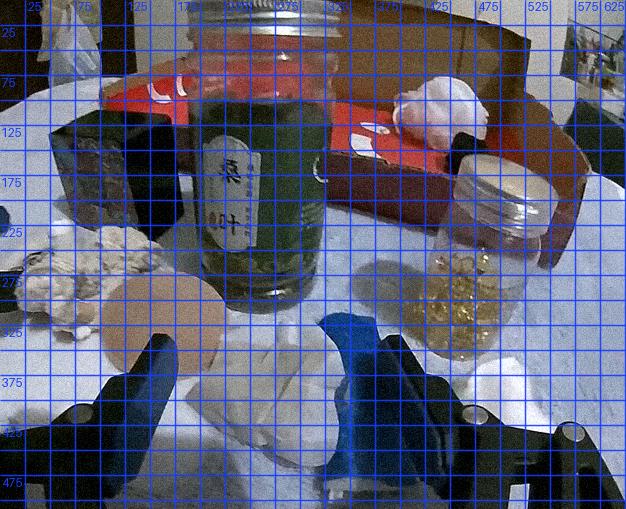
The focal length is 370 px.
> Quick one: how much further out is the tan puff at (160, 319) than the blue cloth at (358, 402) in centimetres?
2.1
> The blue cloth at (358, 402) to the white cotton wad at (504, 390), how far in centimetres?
5.2
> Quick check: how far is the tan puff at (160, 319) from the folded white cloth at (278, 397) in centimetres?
5.8
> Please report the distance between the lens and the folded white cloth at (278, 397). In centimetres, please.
11.0
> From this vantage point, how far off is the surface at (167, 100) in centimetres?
32.2
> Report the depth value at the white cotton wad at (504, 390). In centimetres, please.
10.8
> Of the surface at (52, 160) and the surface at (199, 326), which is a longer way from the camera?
surface at (52, 160)
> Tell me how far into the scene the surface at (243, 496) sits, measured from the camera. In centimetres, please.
9.4
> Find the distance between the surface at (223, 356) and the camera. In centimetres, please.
12.8
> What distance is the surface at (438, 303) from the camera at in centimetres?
14.2
